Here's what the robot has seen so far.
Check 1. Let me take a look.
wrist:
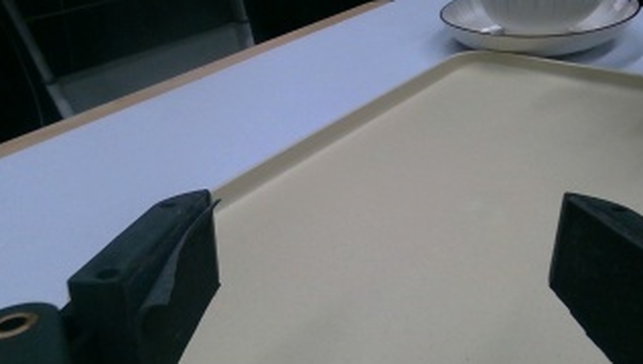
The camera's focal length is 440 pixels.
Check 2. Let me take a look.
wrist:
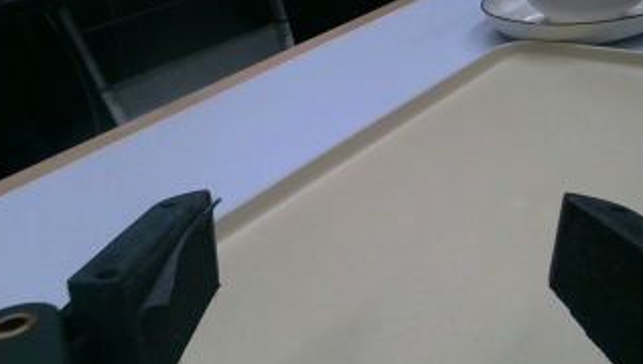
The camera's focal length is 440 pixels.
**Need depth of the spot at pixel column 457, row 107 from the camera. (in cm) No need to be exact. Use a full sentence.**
The camera is separated from the spot at pixel column 457, row 107 by 34 cm.

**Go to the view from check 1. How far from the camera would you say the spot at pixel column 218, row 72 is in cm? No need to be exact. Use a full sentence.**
The range from the camera to the spot at pixel column 218, row 72 is 50 cm.

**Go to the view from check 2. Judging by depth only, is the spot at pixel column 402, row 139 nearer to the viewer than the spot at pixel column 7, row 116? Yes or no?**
Yes

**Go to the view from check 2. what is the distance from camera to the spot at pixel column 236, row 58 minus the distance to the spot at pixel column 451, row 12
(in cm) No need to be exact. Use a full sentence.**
The depth gap between the spot at pixel column 451, row 12 and the farther spot at pixel column 236, row 58 is 131 cm.

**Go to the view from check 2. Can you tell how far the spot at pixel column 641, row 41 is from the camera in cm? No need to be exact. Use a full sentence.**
The spot at pixel column 641, row 41 is at a depth of 36 cm.

